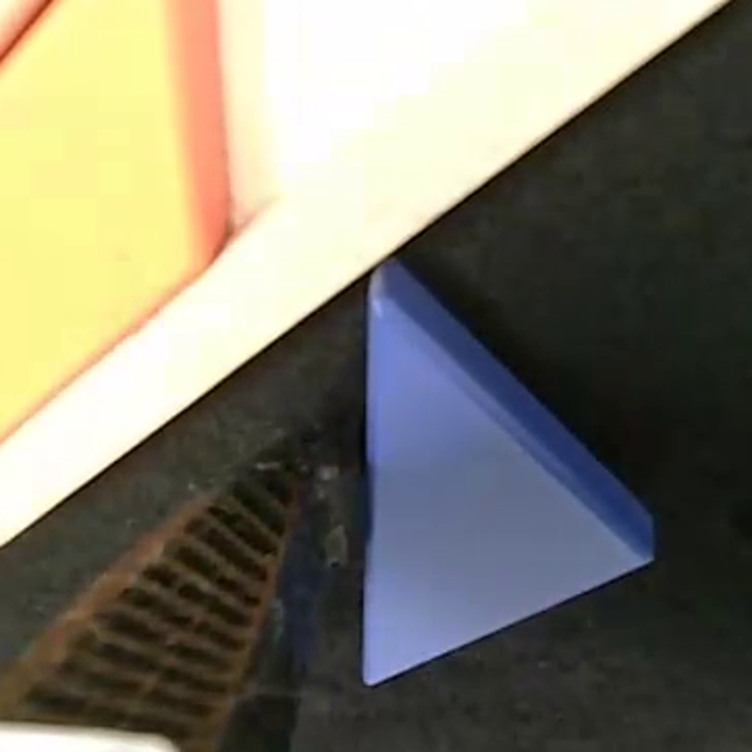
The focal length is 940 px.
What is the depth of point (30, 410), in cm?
11.2
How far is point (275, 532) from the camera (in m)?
0.103
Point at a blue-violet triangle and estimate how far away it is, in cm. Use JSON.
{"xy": [462, 495], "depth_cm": 11.1}
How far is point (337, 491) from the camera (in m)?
0.112
